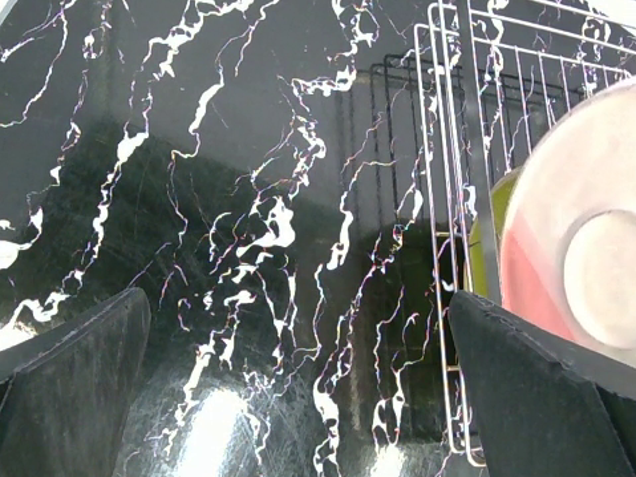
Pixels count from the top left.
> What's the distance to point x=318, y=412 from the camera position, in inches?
15.2 in.
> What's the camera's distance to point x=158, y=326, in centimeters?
35.4 cm from the camera.
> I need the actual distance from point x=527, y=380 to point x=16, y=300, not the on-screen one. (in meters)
It's about 0.323 m.
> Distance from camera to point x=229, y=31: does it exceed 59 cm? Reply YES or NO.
NO.
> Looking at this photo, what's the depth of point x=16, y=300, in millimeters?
About 324 mm.
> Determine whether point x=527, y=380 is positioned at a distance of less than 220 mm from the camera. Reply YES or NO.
YES.
